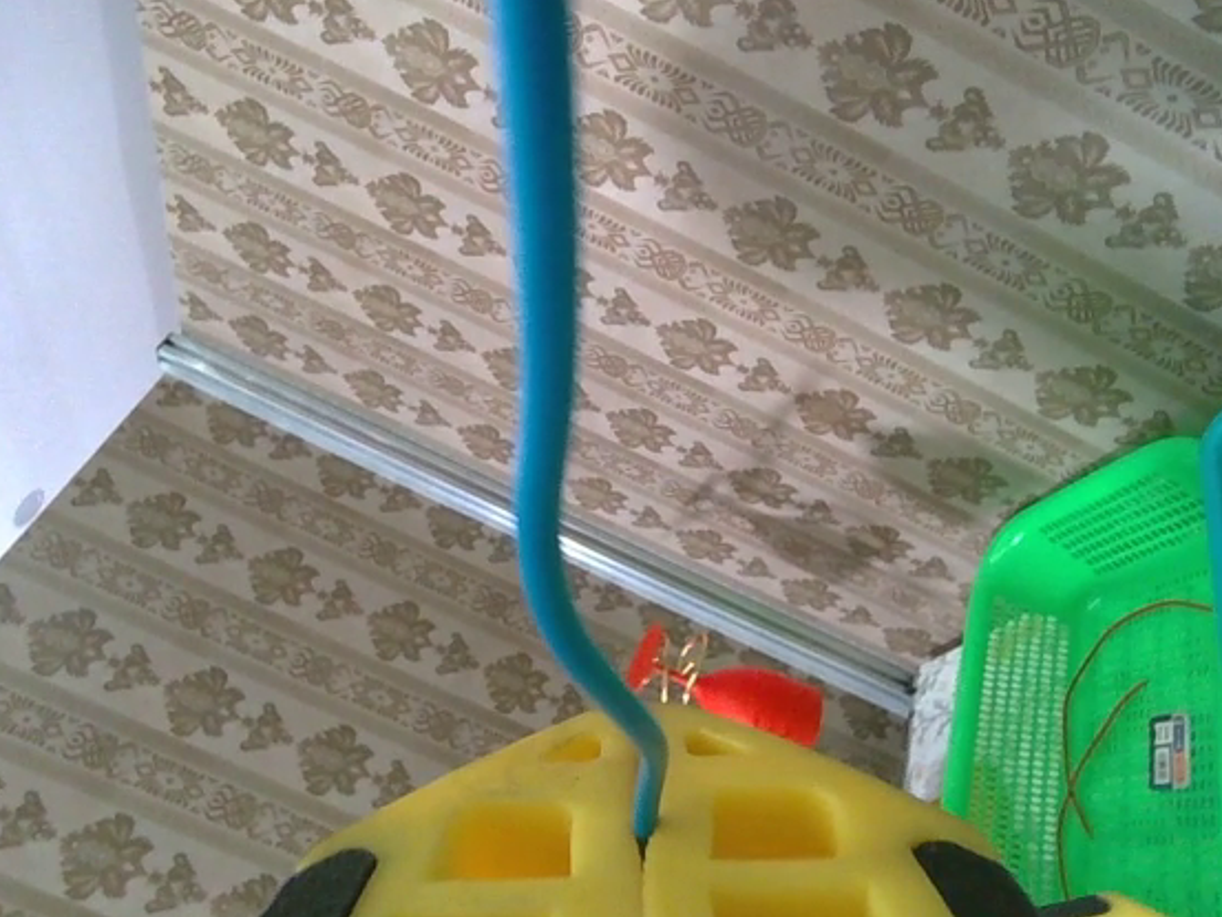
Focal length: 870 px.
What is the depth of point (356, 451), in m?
0.982
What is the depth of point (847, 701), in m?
1.044
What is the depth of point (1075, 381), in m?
0.651
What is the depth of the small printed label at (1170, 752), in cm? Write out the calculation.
Real size ≈ 5.2 cm
Endpoints: (1170, 714), (1170, 789)
Apparent size = 789 - 714 = 75 px
Distance = focal length * real size / apparent size = 870 * 5.2 / 75 = 60.3 cm
